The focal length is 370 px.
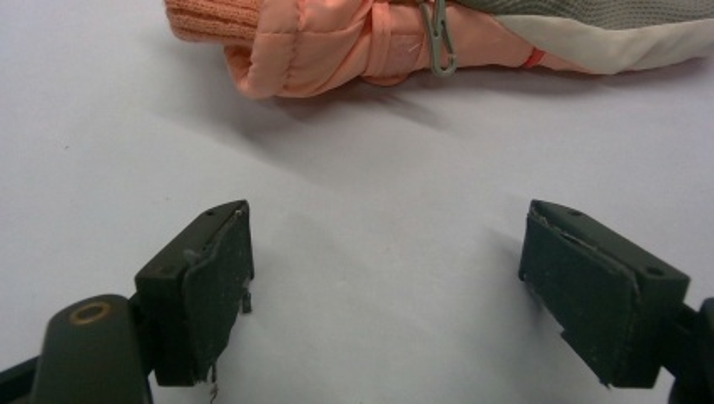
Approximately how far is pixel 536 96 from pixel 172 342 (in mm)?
148

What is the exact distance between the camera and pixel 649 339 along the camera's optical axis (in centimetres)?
6.1

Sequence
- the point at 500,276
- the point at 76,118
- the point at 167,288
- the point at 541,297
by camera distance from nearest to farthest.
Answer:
the point at 167,288
the point at 541,297
the point at 500,276
the point at 76,118

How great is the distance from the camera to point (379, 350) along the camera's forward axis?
4.04 inches

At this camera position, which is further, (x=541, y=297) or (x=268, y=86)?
(x=268, y=86)

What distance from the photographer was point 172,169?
12.7 cm

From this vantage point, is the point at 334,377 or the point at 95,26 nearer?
the point at 334,377

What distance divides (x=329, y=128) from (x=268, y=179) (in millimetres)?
29

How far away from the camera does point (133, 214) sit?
0.391 ft

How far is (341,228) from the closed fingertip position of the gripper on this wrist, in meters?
0.015

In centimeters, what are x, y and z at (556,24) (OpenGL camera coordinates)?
(6.8, 6.0, -12.3)

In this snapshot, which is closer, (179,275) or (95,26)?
(179,275)

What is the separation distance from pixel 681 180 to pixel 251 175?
0.497ft

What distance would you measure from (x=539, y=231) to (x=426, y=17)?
77 millimetres

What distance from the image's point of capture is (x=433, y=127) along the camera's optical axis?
137 millimetres

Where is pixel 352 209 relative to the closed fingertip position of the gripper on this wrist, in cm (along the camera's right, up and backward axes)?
(-1.0, 0.4, -0.9)

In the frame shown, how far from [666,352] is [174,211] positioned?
0.128m

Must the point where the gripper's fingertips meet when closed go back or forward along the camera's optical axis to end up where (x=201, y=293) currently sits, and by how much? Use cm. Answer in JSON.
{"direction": "back", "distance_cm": 4.6}

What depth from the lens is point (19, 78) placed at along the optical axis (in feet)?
0.480

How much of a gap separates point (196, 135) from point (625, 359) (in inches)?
5.39

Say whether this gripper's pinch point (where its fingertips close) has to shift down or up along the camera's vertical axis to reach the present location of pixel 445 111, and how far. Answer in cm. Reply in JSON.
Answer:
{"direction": "up", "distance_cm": 4.1}

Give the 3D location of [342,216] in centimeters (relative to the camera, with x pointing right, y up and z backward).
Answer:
(-0.4, -0.5, -12.1)

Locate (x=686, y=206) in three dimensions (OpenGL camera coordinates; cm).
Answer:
(11.3, -0.2, -12.4)

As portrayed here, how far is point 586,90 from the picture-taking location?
148 mm

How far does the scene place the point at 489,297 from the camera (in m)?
0.108

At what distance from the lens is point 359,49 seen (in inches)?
4.73

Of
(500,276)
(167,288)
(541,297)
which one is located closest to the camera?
(167,288)
